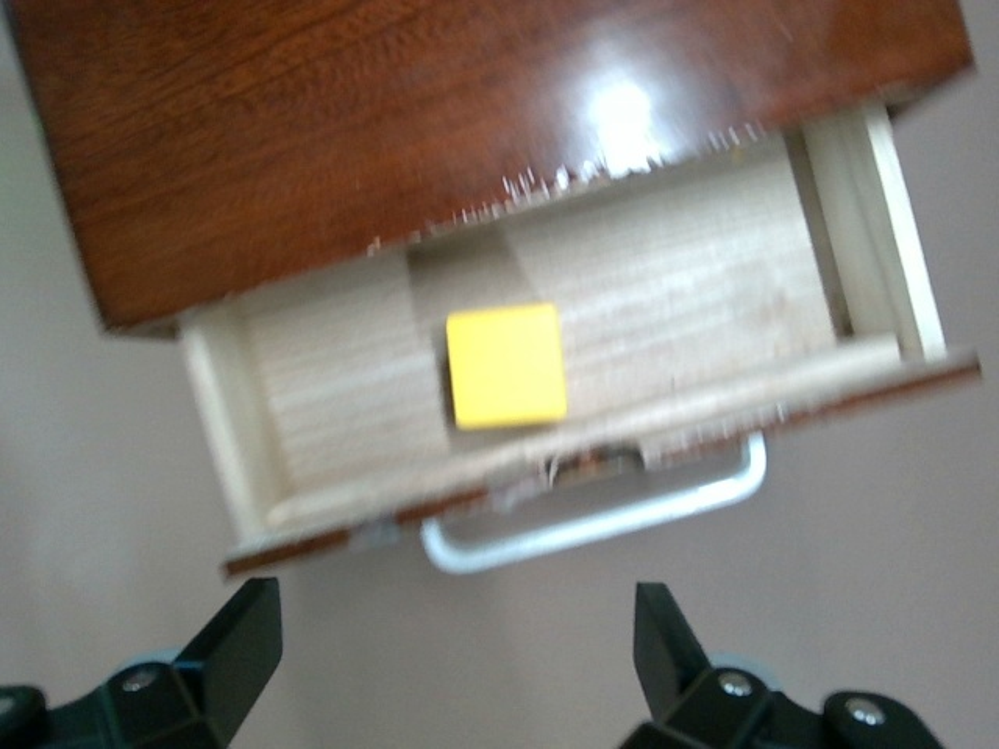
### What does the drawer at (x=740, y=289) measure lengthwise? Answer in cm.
32.3

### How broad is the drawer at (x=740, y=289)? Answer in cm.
11.4

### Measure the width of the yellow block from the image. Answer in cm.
4.9

